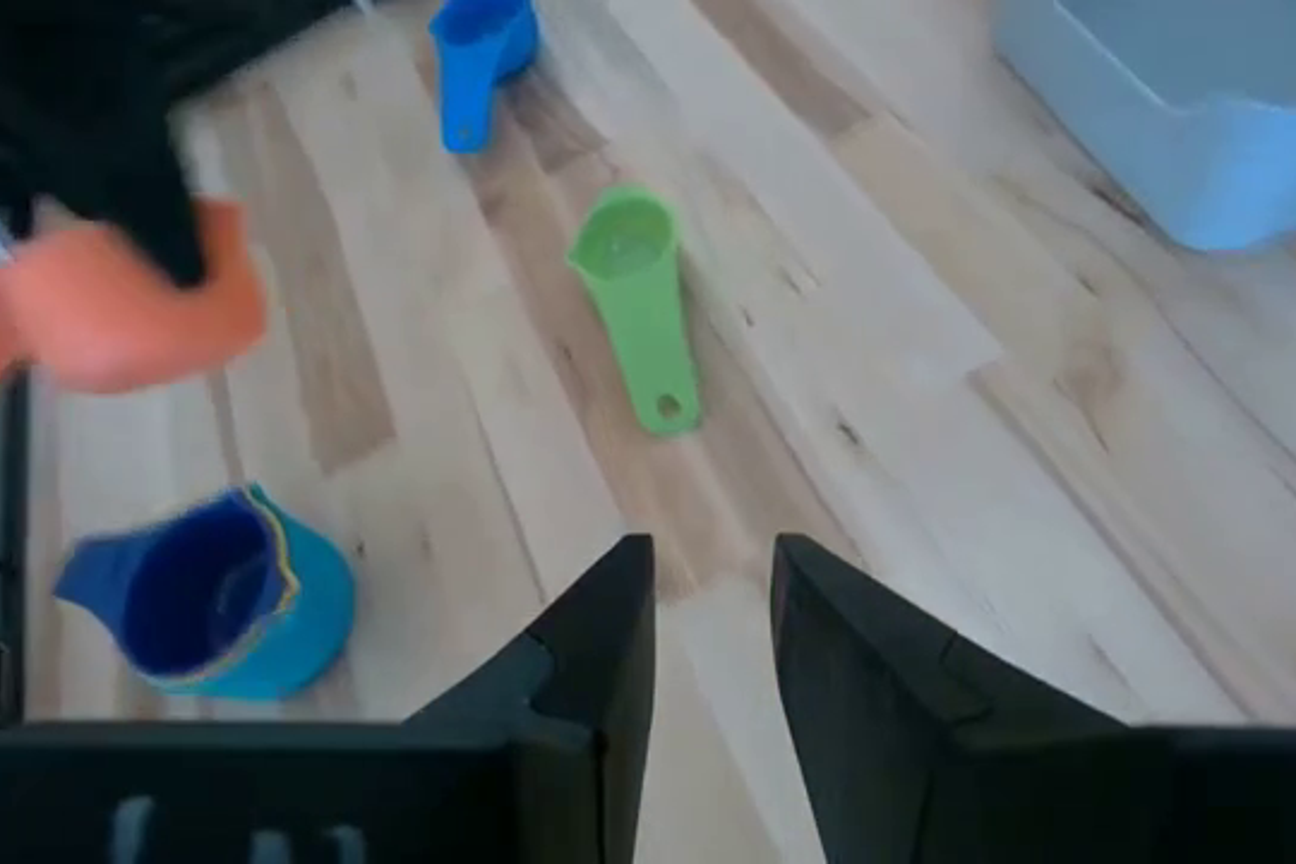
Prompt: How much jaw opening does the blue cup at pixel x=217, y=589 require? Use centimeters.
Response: roughly 9.7 centimeters

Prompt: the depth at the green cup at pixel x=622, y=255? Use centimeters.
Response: Around 39.5 centimeters.

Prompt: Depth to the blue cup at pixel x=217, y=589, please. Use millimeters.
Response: Somewhere near 357 millimeters.

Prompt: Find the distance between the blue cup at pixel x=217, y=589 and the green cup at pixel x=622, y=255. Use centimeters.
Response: It comes to 25.0 centimeters.

